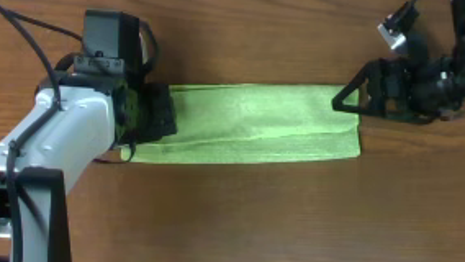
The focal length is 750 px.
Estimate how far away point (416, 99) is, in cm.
87.4
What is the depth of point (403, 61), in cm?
86.3
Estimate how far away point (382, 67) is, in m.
0.86
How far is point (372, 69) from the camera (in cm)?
86.2
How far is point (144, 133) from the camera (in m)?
0.88
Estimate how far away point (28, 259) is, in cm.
49.9
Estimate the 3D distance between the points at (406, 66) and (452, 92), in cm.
6.2
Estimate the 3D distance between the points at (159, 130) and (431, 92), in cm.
31.9
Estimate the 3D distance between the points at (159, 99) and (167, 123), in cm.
3.0
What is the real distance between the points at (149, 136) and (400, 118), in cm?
31.7
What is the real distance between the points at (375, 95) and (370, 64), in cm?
3.7
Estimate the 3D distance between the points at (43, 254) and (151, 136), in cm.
39.4
